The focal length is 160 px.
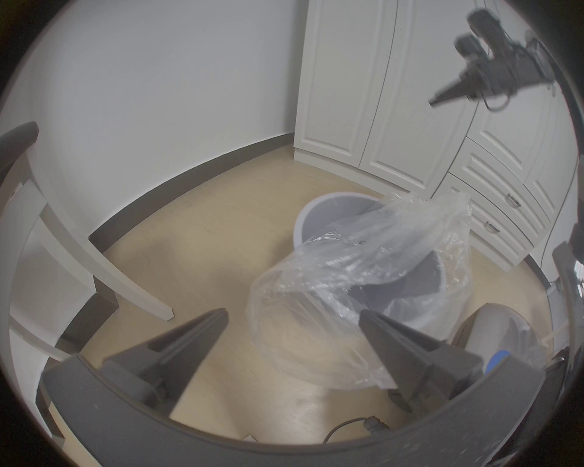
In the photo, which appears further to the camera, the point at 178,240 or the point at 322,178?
the point at 322,178

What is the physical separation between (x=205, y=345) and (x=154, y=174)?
69.1 centimetres

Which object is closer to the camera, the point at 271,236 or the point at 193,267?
the point at 193,267

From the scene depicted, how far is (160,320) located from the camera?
28.8 cm

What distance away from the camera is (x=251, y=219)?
55.0cm

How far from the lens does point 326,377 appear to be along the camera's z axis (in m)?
0.253

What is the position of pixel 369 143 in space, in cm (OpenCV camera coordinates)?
(37.0, -43.0, 63.3)

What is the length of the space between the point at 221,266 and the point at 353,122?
80.7 centimetres

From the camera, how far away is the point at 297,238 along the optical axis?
18.8cm

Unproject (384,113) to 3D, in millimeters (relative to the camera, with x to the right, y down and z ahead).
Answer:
(402, -521, 513)

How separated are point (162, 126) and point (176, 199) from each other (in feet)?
1.027

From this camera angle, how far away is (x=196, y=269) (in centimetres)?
39.8

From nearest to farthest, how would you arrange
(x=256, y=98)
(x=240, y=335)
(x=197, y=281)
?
(x=240, y=335)
(x=197, y=281)
(x=256, y=98)

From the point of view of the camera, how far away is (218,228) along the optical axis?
0.507 m

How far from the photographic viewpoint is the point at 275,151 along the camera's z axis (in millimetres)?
1025

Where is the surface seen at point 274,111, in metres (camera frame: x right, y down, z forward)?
(-0.104, -0.772, 0.834)

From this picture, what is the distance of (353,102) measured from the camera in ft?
1.797

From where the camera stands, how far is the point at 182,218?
1.714 feet

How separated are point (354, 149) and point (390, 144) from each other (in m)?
0.177

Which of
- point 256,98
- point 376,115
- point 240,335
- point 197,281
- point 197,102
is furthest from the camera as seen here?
point 256,98

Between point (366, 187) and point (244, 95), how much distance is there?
2.616 feet

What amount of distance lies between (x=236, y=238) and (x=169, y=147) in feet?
1.516

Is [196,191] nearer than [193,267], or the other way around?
[193,267]
